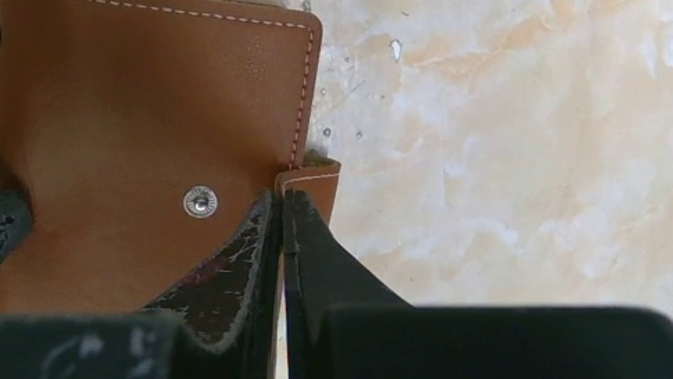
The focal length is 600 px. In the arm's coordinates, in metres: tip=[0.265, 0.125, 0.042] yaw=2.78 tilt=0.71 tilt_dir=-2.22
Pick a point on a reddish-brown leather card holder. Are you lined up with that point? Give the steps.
Reddish-brown leather card holder: at (151, 82)
Where the gripper would land, going straight down: (273, 182)
Error right in the picture ≈ -0.031 m
Error up in the picture ≈ 0.028 m
Picture right, in the arm's axes = (cos(yaw), sin(yaw)) = (cos(2.78), sin(2.78)) = (-0.935, 0.354)
Picture up, in the arm's axes = (-sin(yaw), cos(yaw)) = (-0.354, -0.935)
Move = error right × picture right + error up × picture up = -0.031 × (-0.935, 0.354) + 0.028 × (-0.354, -0.935) = (0.019, -0.037) m
Goal = tip + move = (0.265, 0.125) + (0.019, -0.037) = (0.284, 0.088) m
Distance to move = √(0.019² + (-0.037)²) = 0.042 m
Lined up (within 0.02 m)? 0.042 ≥ 0.02, so no
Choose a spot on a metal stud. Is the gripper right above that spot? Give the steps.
Metal stud: at (200, 200)
Where the gripper would land, going straight down: (273, 182)
Error right in the picture ≈ -0.020 m
Error up in the picture ≈ -0.004 m
Picture right, in the arm's axes = (cos(yaw), sin(yaw)) = (cos(2.78), sin(2.78)) = (-0.935, 0.354)
Picture up, in the arm's axes = (-sin(yaw), cos(yaw)) = (-0.354, -0.935)
Move = error right × picture right + error up × picture up = -0.020 × (-0.935, 0.354) + (-0.004) × (-0.354, -0.935) = (0.020, -0.003) m
Goal = tip + move = (0.265, 0.125) + (0.020, -0.003) = (0.285, 0.122) m
Distance to move = √(0.020² + (-0.003)²) = 0.02022 m
Lined up (within 0.02 m)? 0.02022 ≥ 0.02, so no
